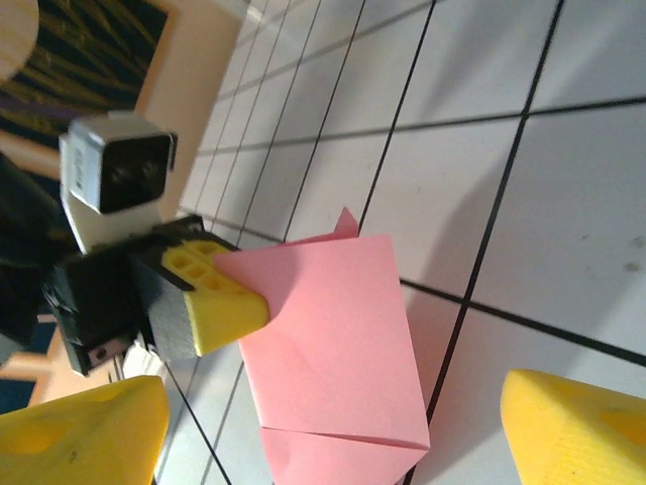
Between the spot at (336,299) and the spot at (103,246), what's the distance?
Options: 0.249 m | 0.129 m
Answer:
0.129 m
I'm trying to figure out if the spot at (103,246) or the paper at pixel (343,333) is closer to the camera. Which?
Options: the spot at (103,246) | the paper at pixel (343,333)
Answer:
the paper at pixel (343,333)
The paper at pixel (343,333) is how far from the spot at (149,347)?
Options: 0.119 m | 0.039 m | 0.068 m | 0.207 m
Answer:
0.119 m
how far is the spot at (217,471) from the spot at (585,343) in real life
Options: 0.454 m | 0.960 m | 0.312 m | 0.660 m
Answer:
0.312 m
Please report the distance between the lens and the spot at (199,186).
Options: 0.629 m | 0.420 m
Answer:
0.629 m
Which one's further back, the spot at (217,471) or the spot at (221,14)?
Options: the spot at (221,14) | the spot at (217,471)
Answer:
the spot at (221,14)
